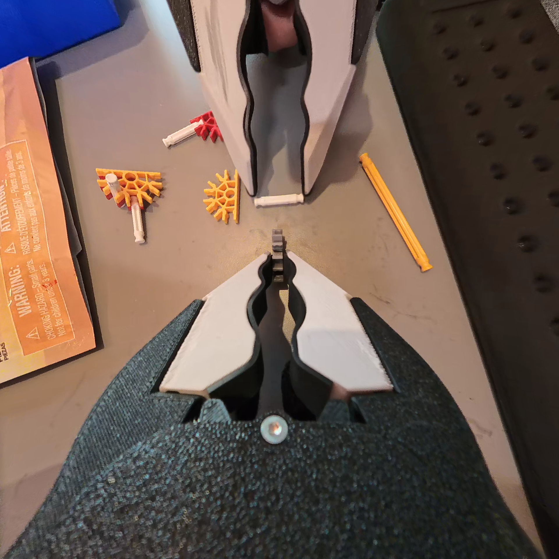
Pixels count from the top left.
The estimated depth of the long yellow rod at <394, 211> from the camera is 14.8 centimeters.
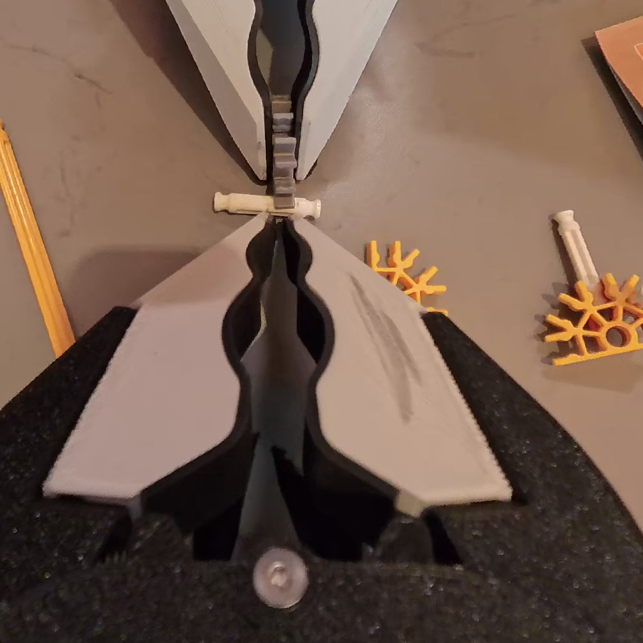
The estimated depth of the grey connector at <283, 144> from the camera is 13.4 centimeters.
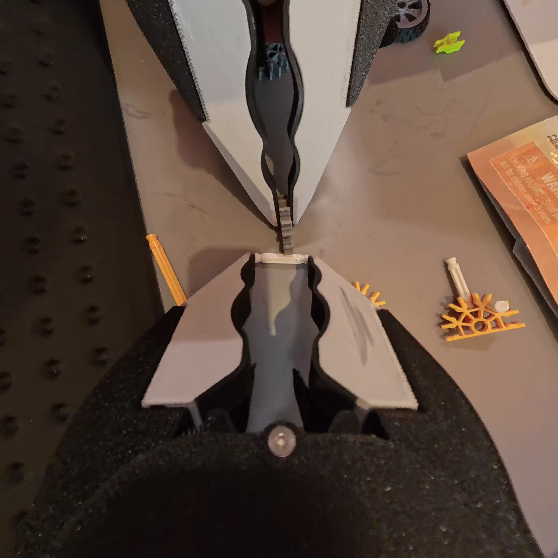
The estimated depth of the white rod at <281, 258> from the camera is 15.3 centimeters.
